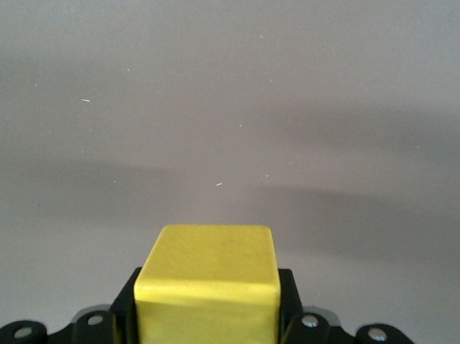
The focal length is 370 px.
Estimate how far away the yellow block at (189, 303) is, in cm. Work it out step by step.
Real size ≈ 4.9 cm
Edge pixels: (135, 303), (280, 303)
Size in pixels = 280 - 135 = 145 px
Distance = focal length * real size / size in pixels = 370 * 4.9 / 145 = 12.5 cm
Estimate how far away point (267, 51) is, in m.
0.267
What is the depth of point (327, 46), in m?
0.263
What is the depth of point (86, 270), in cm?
33.8
